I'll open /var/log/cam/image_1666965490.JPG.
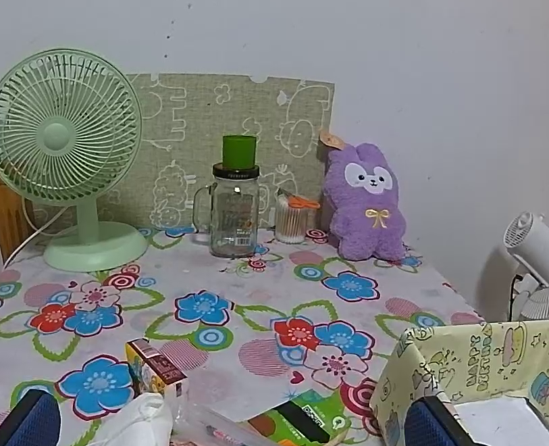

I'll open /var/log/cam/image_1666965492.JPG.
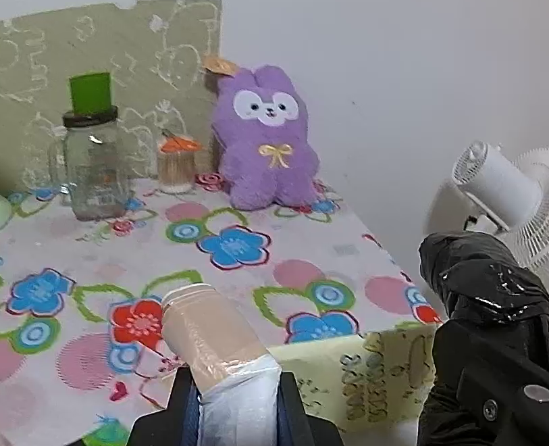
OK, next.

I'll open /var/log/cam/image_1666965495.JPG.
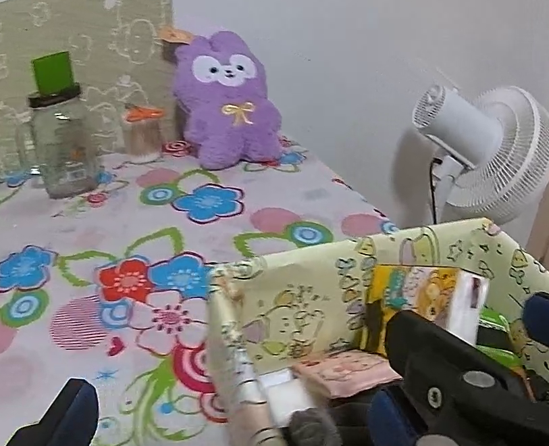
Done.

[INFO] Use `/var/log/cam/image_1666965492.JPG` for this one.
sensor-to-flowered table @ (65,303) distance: 35.6 cm.
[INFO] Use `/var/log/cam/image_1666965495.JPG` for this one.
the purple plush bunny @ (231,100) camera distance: 54.2 cm.
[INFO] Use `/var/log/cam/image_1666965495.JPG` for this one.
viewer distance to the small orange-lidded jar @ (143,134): 55.8 cm.
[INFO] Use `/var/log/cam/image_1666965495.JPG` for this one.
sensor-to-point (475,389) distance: 7.6 cm.
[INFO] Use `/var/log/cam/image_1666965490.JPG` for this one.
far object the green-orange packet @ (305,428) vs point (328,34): Point (328,34).
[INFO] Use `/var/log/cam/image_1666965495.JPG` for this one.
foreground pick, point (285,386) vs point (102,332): Point (285,386).
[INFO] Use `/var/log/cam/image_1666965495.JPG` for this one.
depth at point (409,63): 76.6 cm.
